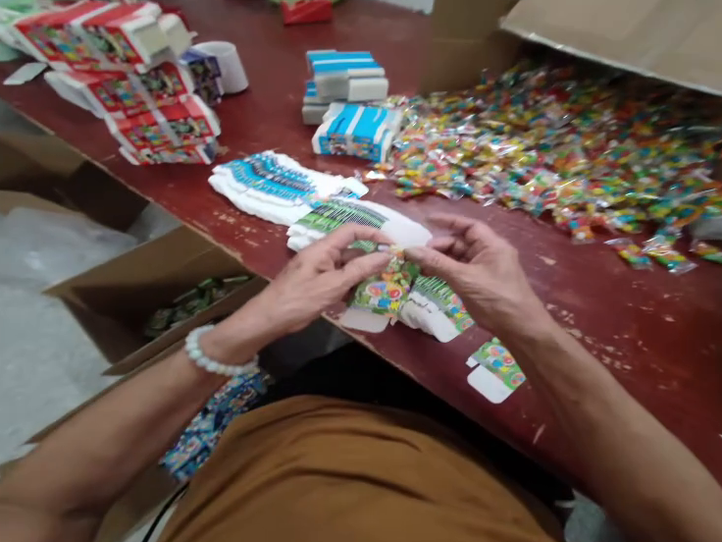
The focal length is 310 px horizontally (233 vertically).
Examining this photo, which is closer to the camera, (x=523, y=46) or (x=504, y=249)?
(x=504, y=249)

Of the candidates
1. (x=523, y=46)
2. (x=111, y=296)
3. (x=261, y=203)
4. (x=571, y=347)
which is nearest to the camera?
(x=571, y=347)

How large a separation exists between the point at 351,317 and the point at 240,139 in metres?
0.54

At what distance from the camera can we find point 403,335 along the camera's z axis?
381 mm

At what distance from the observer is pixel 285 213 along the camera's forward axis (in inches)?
17.86

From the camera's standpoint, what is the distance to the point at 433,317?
0.37 meters

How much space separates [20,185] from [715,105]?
5.903 ft

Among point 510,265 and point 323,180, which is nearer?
point 510,265

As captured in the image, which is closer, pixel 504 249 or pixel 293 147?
pixel 504 249

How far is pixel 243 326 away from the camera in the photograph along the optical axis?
219mm

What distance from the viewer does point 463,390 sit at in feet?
1.14

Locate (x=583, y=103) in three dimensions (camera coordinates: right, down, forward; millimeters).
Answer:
(363, -361, 469)

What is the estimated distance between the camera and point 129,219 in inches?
50.97

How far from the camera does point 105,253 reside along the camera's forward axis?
112.2cm

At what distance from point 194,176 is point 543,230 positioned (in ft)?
1.90

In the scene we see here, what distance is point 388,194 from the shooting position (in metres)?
0.50

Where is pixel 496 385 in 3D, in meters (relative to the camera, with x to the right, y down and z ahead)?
(0.147, 0.163, 0.347)

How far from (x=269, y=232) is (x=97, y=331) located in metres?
0.77

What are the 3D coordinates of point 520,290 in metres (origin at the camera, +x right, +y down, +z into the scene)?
(0.116, 0.018, 0.224)

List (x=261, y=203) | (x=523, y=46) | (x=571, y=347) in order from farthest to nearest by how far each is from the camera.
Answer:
(x=523, y=46) > (x=261, y=203) > (x=571, y=347)

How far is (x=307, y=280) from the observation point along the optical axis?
22.7 centimetres

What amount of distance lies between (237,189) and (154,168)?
0.621ft

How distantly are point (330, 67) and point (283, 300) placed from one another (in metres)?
0.56
